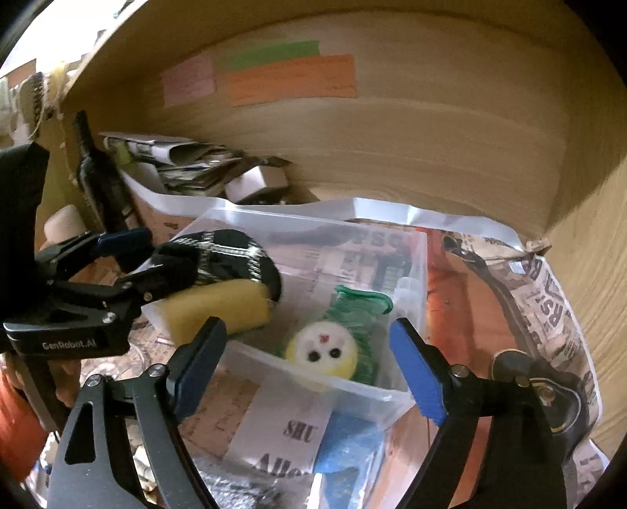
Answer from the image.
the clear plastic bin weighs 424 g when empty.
How far apart, point to point, are the yellow sponge seen at (219,309) and the surface at (256,385) (metres)? Just the number.

0.084

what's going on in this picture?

black gripper jaws with blue pads are reaching toward a clear plastic bin holding a few soft-looking items, set on newspaper-like printed sheets inside a curved wooden enclosure.

How far is the yellow sponge seen at (219,309) from where the picture was taken (metres)? Just the number.

0.146

Range to the surface at (229,311) (metres)? Just the number.

0.149

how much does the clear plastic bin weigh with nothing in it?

it weighs 424 g when empty.

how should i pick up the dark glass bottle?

grip it firmly and keep it upright

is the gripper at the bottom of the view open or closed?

it's open, with its two jaws spread well apart.

